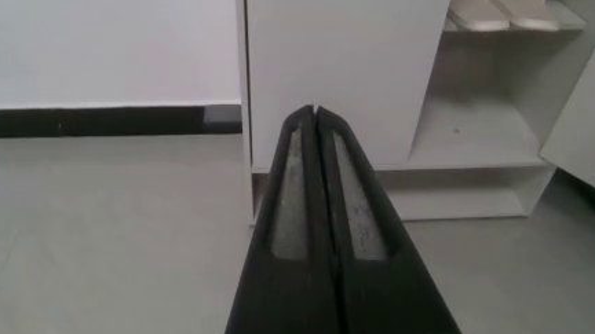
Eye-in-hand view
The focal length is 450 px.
[request] If you measured straight from the spot at <121, 6> to the spot at <338, 98> with a ruler, what would you get? No need to be exact.
[reply] 416 millimetres
[request] Can you tell me which is farther away, the spot at <371, 95> or the spot at <165, 35>?
[reply] The spot at <165, 35>
[request] How far would I have to move to get from the spot at <171, 6> to the spot at <371, 95> in a straight line? No need to be exact.
[reply] 384 millimetres
[request] how far the spot at <165, 35> from the spot at <269, 15>
No need to be exact.
[reply] 356 millimetres
[request] So is the spot at <121, 6> further from the camera than 400 millimetres, would you say?
[reply] Yes
[request] Is the spot at <482, 47> or the spot at <269, 15> the nearer one?
[reply] The spot at <269, 15>
[request] Is the gap between the camera and the spot at <171, 6> smaller than 2000 millimetres?
[reply] Yes
[request] How much distance separates the camera from the spot at <338, 98>? No need to be exact.
[reply] 573 millimetres
